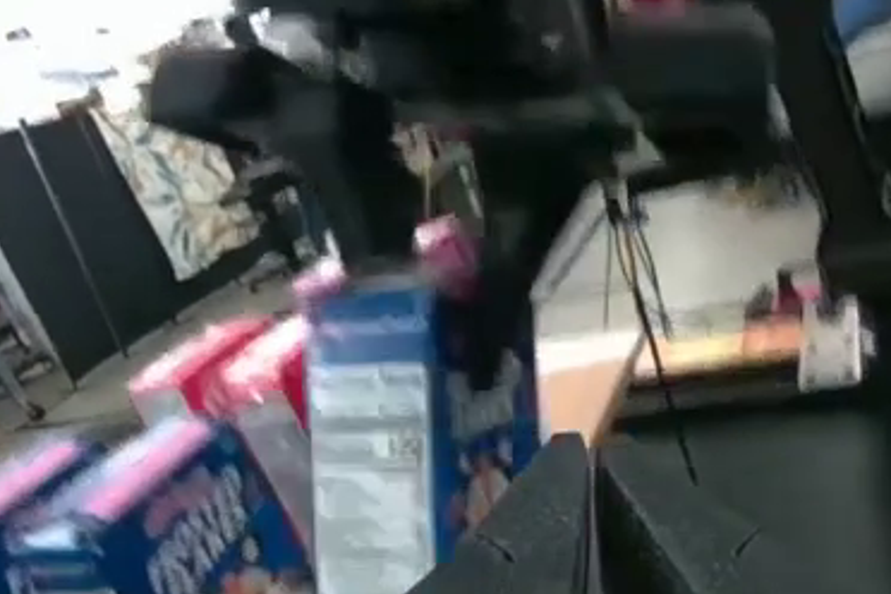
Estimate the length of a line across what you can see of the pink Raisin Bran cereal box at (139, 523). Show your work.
Physical size ≈ 8.7 cm
Endpoints: (49, 523), (288, 523)
Size in the image = 288 − 49 = 239 px
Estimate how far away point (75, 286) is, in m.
4.732
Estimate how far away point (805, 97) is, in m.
0.492
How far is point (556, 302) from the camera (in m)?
3.534
